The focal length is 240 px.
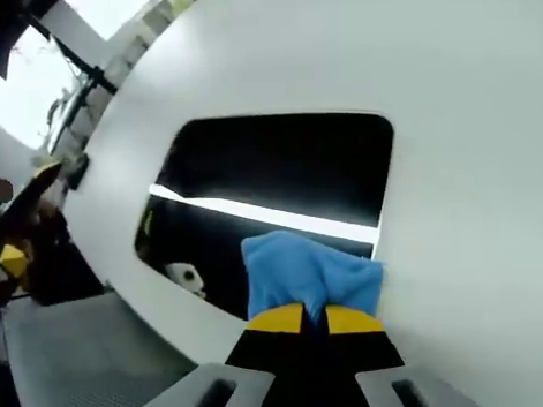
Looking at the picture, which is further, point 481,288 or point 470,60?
point 470,60

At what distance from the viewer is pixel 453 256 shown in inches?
4.19

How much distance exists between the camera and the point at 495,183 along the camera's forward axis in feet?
0.34

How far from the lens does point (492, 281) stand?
8.9 centimetres

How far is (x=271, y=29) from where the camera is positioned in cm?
28.0

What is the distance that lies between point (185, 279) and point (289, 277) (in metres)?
0.11

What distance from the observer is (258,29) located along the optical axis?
297mm

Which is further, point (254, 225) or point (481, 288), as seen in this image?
point (254, 225)

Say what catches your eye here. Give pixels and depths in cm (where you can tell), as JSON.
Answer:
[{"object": "blue cleaning cloth", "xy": [309, 273], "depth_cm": 11.6}, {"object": "mirror", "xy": [266, 186]}]

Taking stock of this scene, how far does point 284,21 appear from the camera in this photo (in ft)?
0.91

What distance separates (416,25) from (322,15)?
0.421ft

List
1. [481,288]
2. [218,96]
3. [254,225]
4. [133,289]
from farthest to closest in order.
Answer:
[218,96] > [133,289] > [254,225] > [481,288]

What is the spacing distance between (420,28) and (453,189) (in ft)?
0.62

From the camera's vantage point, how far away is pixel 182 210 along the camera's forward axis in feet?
0.70

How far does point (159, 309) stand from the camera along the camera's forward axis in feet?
0.64

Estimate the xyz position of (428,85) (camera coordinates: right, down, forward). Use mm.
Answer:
(121, -94, 146)

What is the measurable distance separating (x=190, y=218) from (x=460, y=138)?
21.9cm

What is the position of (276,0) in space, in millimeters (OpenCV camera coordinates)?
(-5, -369, 331)
